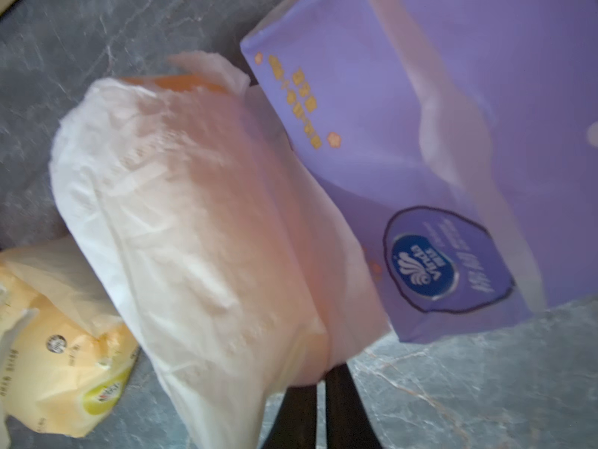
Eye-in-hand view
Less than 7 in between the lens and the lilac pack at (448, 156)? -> yes
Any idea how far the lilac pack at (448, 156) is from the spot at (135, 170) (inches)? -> roughly 3.9 in
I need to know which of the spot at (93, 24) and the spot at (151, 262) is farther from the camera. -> the spot at (93, 24)
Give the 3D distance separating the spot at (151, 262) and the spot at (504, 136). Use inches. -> roughly 4.5 in
